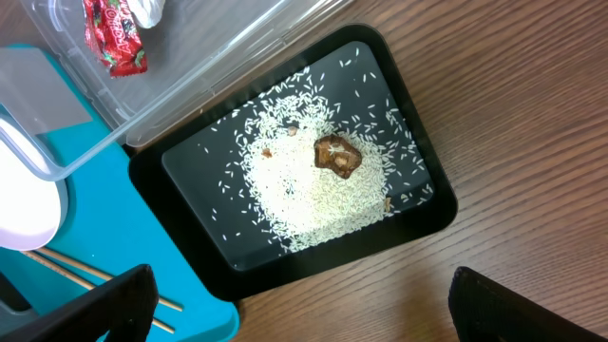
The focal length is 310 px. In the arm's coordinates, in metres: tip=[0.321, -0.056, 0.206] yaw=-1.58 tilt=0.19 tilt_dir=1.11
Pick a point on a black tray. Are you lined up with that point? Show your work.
Black tray: at (235, 279)
Where the gripper would land: (340, 131)
Gap right in the image ≈ -0.115 m
Gap up in the image ≈ -0.180 m
Image right, in the arm's axes = (cos(yaw), sin(yaw)) = (cos(-1.58), sin(-1.58)) = (-0.009, -1.000)
Image up, in the arm's axes = (-sin(yaw), cos(yaw)) = (1.000, -0.009)
Move = gap right × image right + gap up × image up = -0.115 × (-0.009, -1.000) + (-0.180) × (1.000, -0.009) = (-0.179, 0.117) m
Goal = tip + move = (0.321, -0.056) + (-0.179, 0.117) = (0.142, 0.061) m
Length of the move = √((-0.179)² + 0.117²) = 0.214 m
Lined up (within 0.02 m)? 0.214 ≥ 0.02, so no
